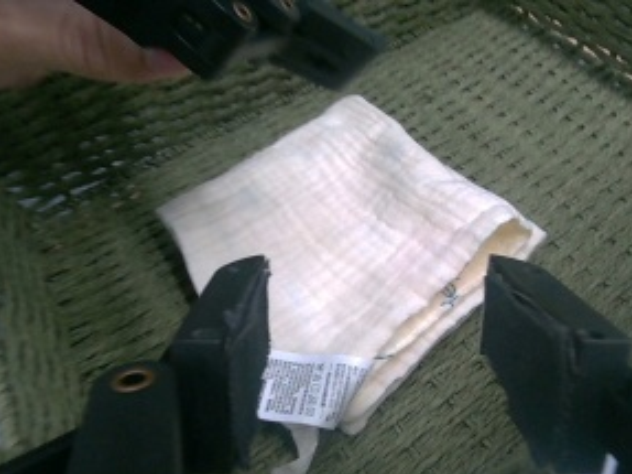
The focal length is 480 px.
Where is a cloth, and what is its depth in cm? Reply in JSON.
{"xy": [344, 237], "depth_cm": 23.9}
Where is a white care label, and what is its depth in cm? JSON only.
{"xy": [311, 389], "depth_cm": 19.3}
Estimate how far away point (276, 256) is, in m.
0.23
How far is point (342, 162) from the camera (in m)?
0.26
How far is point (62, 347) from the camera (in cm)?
22.2
